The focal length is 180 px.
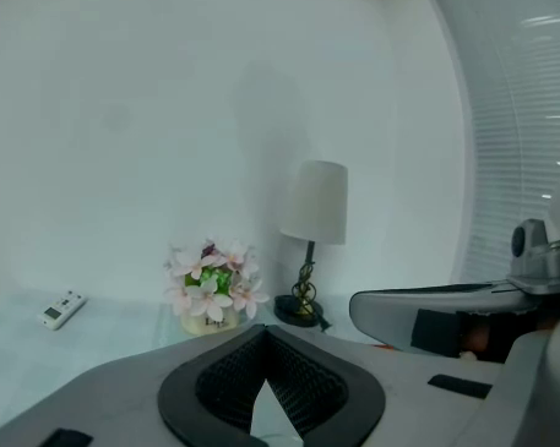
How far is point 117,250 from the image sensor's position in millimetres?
314

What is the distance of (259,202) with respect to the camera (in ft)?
1.480

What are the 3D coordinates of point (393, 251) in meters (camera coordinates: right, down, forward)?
(0.433, 0.101, 0.648)

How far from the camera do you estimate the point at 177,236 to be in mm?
373

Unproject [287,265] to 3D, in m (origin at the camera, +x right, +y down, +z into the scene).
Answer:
(0.022, 0.116, 0.508)

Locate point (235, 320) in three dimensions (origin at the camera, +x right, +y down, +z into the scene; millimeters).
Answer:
(-87, 198, 340)

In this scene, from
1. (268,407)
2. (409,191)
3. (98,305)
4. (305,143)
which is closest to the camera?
(268,407)

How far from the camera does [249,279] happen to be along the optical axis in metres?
0.301

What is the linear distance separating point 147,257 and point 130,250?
42 mm

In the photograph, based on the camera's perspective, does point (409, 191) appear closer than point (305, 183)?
No

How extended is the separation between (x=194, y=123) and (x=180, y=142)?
55mm

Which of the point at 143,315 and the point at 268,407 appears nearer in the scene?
the point at 268,407

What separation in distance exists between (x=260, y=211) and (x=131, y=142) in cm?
33.5

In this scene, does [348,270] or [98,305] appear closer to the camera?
[98,305]

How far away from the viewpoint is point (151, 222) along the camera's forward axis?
34.5 cm

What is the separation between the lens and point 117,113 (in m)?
0.282

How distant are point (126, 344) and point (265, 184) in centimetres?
44.4

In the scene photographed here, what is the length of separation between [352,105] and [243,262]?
59.6 centimetres

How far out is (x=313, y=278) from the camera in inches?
21.85

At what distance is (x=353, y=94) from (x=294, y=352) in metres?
0.724

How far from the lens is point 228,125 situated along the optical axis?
1.298 feet

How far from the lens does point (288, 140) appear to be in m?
0.465

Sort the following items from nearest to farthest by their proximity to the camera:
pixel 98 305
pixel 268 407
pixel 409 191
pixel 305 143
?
pixel 268 407, pixel 98 305, pixel 305 143, pixel 409 191
